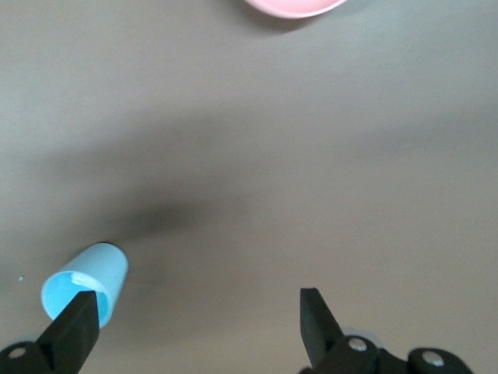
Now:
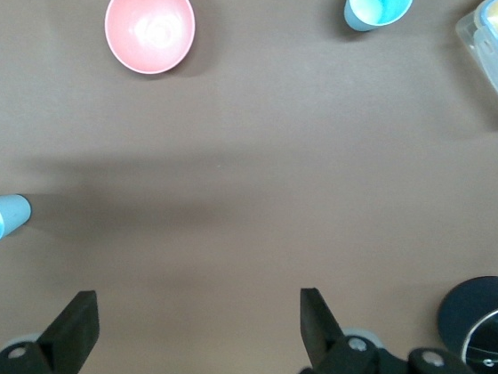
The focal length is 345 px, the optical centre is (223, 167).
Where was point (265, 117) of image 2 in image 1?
[482, 55]
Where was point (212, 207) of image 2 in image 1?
[400, 205]
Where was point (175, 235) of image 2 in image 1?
[346, 255]
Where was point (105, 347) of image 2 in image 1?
out of view
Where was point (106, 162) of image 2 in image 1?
[229, 172]
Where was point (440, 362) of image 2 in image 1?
on the gripper
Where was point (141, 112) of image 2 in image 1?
[277, 85]
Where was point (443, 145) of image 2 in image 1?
out of view
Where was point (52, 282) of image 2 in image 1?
[173, 346]
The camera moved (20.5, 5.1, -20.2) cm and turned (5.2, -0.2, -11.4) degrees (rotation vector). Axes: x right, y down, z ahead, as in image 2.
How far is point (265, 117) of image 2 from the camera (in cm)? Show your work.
Match in image 1: (482, 55)
Lens distortion: small
Corrected for the turn = (482, 55) rotated by (-5.2, 0.2, 11.4) degrees = (493, 140)
Disparity in x = 493 - 265 = 228 px
Pixels from centre = 493 - 223 = 270 px
Depth = (focal length * move right - pixels from centre * move ahead) / disparity = (345 * 20.5 - 270 * (-20.2)) / 228 = (7072.5 - (-5454)) / 228 = 12526.5 / 228 = 54.9 cm
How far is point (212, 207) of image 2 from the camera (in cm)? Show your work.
Match in image 1: (400, 205)
Lens distortion: small
Corrected for the turn = (400, 205) rotated by (-5.2, 0.2, 11.4) degrees = (391, 272)
Disparity in x = 391 - 212 = 179 px
Pixels from centre = 391 - 223 = 168 px
Depth = (focal length * move right - pixels from centre * move ahead) / disparity = (345 * 20.5 - 168 * (-20.2)) / 179 = (7072.5 - (-3393.6)) / 179 = 10466.1 / 179 = 58.5 cm
